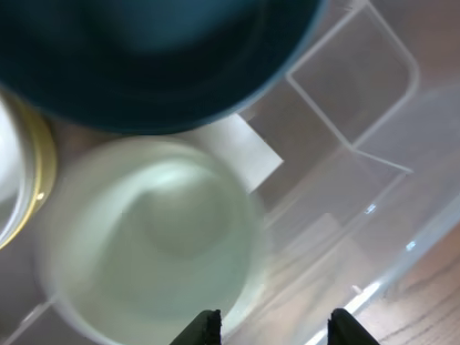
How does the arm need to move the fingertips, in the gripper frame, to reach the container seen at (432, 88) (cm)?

12 centimeters to the right / 3 centimeters up / 20 centimeters forward

